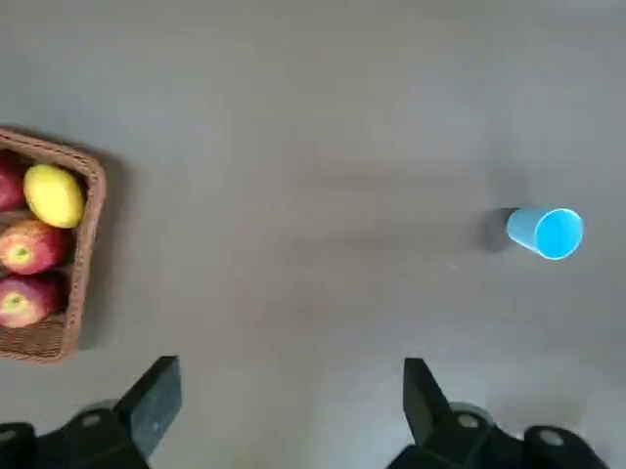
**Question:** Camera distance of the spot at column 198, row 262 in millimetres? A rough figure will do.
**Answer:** 576 mm.

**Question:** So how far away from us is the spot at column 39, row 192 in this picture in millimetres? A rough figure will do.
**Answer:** 468 mm.

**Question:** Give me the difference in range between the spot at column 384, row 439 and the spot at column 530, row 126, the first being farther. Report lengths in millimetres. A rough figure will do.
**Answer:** 97 mm.

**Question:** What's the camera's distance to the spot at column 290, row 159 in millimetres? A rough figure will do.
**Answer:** 560 mm.

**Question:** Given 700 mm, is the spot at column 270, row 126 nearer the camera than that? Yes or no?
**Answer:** Yes.

